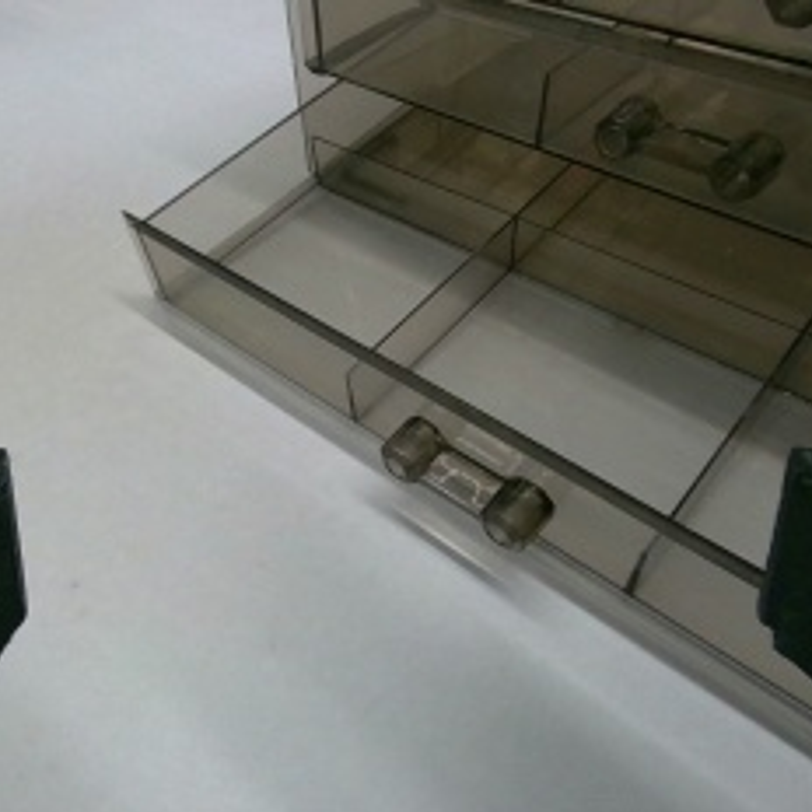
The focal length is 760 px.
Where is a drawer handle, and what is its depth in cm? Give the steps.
Location: (509, 502)
Endpoints: (395, 434), (541, 530)
Apparent span = √((541 - 395)² + (530 - 434)²) = 175 px
Actual span ≈ 3.5 cm
Distance from the camera = focal length × actual span / apparent span = 760 × 3.5 / 175 = 15.2 cm
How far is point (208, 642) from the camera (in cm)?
15.2
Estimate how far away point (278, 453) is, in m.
0.180
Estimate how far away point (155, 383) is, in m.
0.199
